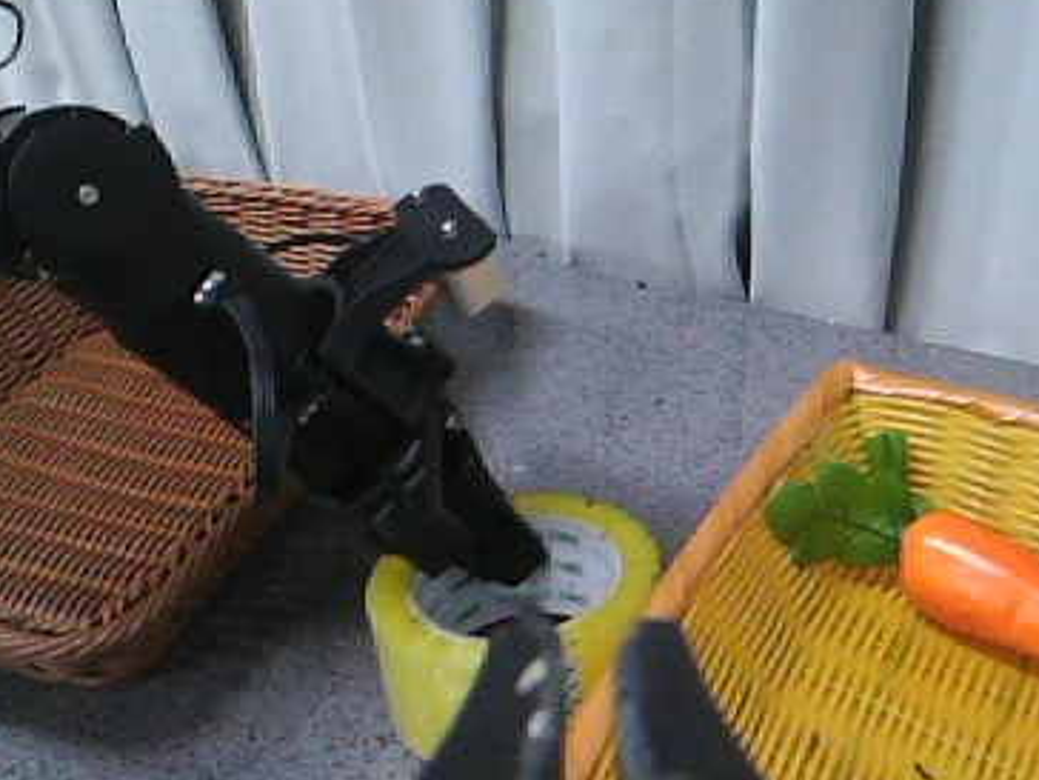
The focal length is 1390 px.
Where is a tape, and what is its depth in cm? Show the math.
Pixel: (429, 621)
Endpoints: (378, 658), (661, 560)
Size in the image = sqrt((661 - 378)**2 + (658 - 560)**2) = 299 px
Physical size ~ 11.2 cm
Distance = focal length * physical size / size in the image = 1390 * 11.2 / 299 = 52.1 cm
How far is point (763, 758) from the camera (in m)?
0.491
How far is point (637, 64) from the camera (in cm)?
72.7
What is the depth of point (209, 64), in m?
0.875
